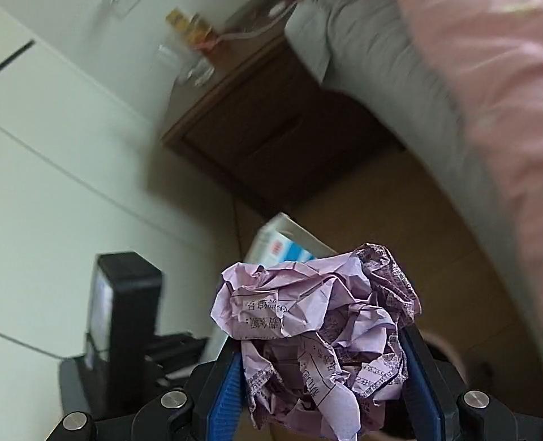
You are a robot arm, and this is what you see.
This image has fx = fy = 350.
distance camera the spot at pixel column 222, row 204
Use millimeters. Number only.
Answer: 1269
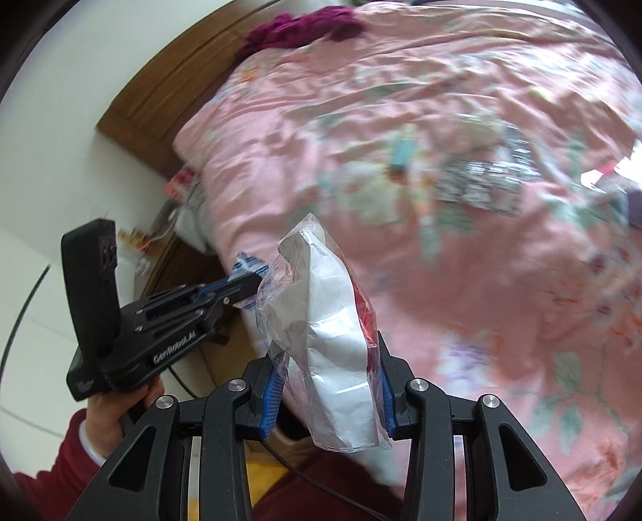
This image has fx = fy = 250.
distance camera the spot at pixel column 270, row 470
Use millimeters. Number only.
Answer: 259
